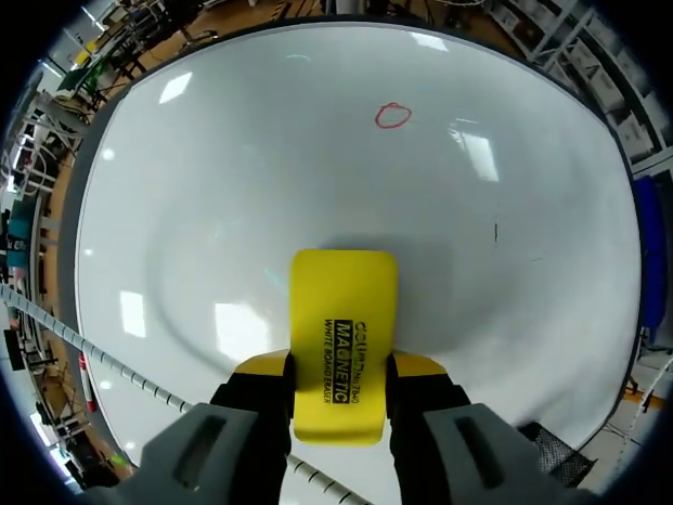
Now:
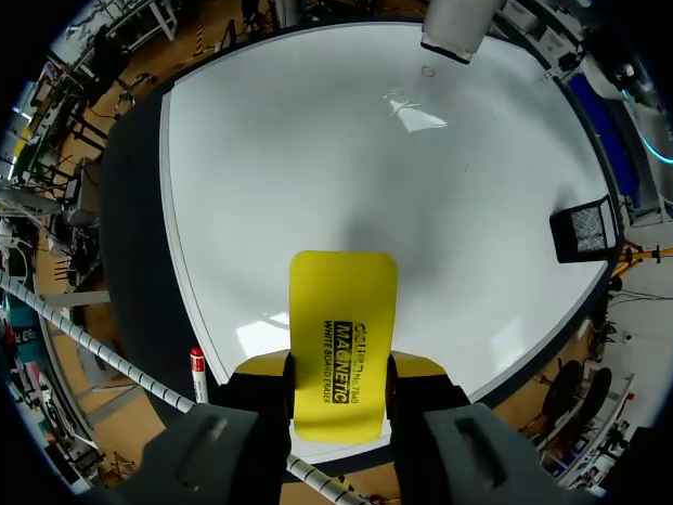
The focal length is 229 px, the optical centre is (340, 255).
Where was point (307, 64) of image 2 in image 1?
[207, 93]
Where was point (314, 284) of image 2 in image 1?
moved
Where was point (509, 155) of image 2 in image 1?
[476, 341]
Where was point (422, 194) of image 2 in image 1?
[226, 364]
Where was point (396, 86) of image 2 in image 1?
[291, 144]
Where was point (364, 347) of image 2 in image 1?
moved
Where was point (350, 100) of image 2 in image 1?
[205, 170]
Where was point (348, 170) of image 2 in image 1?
[158, 288]
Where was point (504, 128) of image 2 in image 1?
[506, 276]
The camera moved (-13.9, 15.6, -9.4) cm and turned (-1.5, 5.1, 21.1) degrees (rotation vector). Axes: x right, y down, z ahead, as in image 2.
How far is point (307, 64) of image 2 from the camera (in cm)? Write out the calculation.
Same point in image 1: (207, 93)
Lens distortion: too large to triangulate
Depth ≈ 22.3 cm
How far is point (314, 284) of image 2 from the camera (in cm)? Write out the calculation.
Same point in image 1: it moved, so can't triangulate
Depth ≈ 9.9 cm
